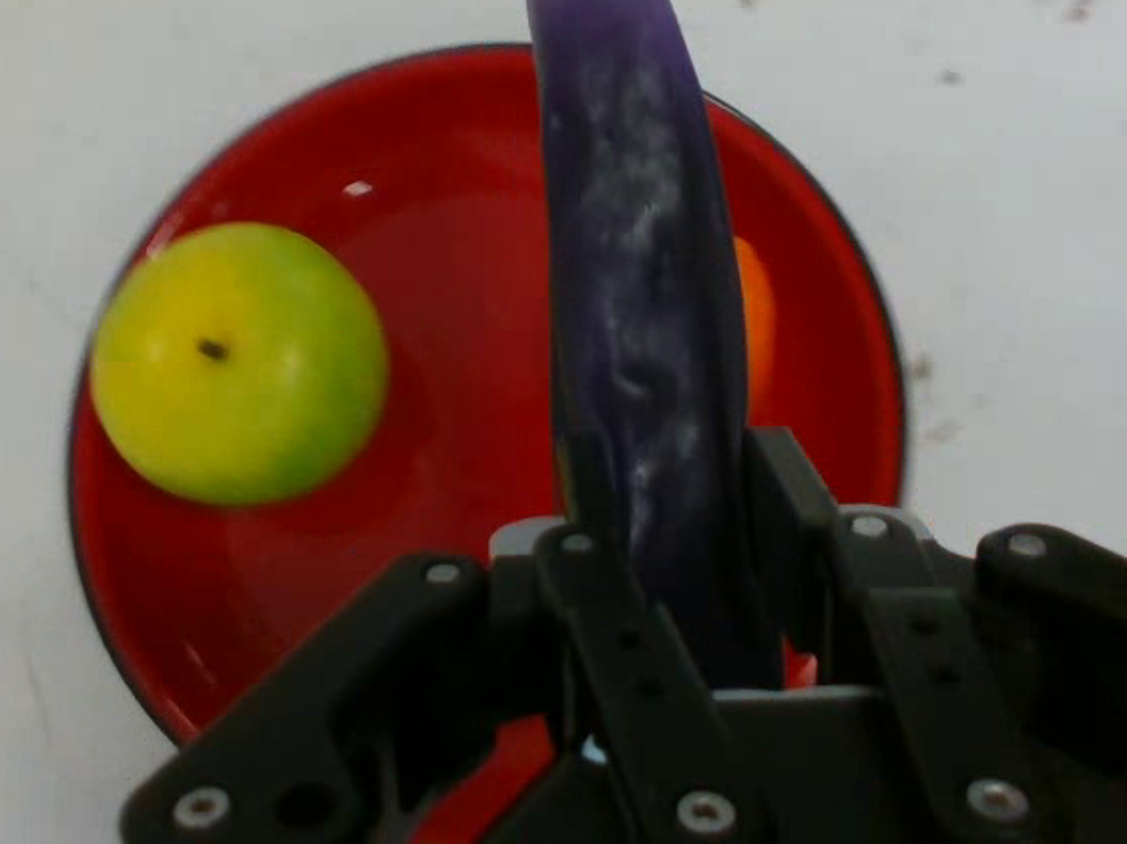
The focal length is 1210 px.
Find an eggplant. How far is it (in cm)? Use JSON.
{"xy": [647, 300], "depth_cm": 19.4}
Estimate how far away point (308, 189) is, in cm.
40.3
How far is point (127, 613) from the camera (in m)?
0.35
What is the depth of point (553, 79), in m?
0.21
